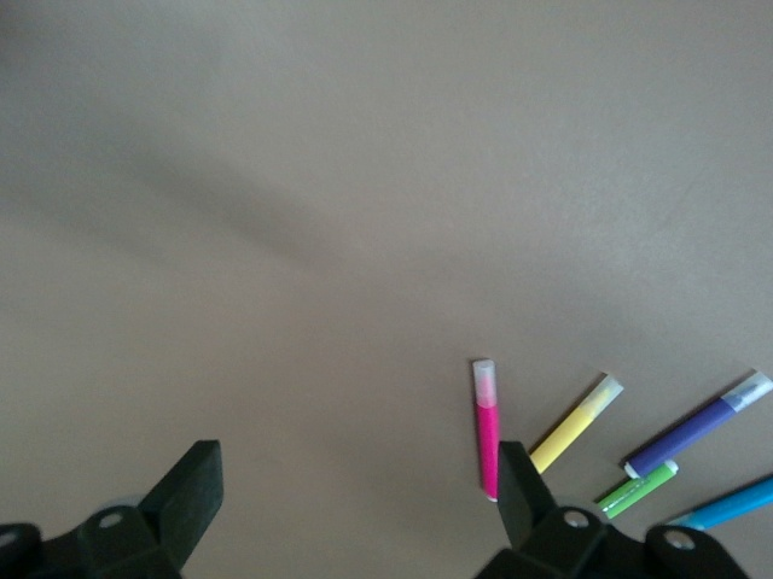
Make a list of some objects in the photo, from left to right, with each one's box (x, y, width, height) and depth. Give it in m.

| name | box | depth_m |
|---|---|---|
| pink marker | [472, 359, 27, 143] | 0.360 |
| yellow marker | [530, 375, 93, 99] | 0.368 |
| green marker | [598, 460, 81, 59] | 0.395 |
| purple marker | [624, 373, 149, 105] | 0.380 |
| blue marker | [668, 476, 105, 55] | 0.394 |

